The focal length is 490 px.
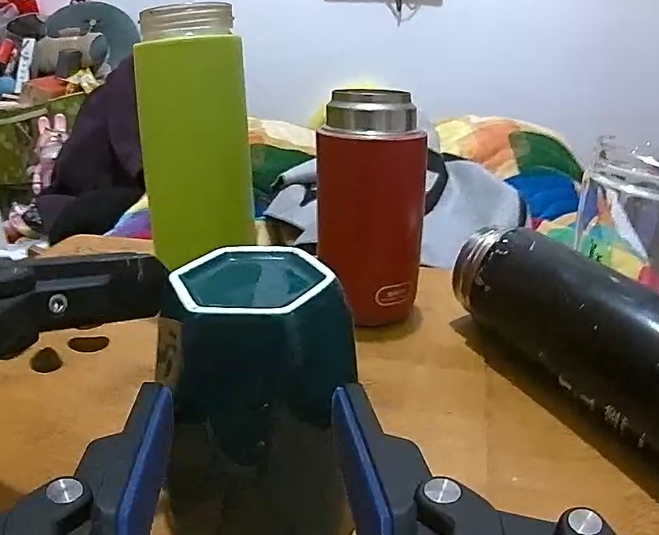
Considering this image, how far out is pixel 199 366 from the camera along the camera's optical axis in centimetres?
11.4

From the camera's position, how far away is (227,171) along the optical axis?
10.32 inches

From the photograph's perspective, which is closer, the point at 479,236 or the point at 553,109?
the point at 479,236

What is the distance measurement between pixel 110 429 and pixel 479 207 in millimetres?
462

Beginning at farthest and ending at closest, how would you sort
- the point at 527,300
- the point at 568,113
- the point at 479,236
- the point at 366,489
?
1. the point at 568,113
2. the point at 479,236
3. the point at 527,300
4. the point at 366,489

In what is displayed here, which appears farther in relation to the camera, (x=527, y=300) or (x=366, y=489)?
(x=527, y=300)

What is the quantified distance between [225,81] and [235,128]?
1.09 inches

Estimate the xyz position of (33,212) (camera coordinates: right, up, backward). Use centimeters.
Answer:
(-62.7, 12.3, -91.1)

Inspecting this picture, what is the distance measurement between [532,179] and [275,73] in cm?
122.1

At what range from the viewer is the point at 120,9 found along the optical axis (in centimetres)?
166.5

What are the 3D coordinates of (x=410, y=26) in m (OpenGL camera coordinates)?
(0.310, 0.832, -1.557)

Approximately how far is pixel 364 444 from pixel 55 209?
0.99 m

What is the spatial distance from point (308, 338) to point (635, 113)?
1898 millimetres

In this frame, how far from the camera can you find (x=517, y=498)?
0.547 feet

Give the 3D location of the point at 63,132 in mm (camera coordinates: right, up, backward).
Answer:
(-655, 349, -1072)

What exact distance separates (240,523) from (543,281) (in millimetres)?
173

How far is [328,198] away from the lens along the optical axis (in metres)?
0.26

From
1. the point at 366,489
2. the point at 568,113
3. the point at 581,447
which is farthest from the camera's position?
the point at 568,113

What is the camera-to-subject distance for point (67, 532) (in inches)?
2.47

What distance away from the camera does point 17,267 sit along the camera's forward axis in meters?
0.10

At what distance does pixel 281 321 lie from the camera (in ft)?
0.38

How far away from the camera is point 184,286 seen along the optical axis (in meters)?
0.12

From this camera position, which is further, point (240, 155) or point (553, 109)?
point (553, 109)
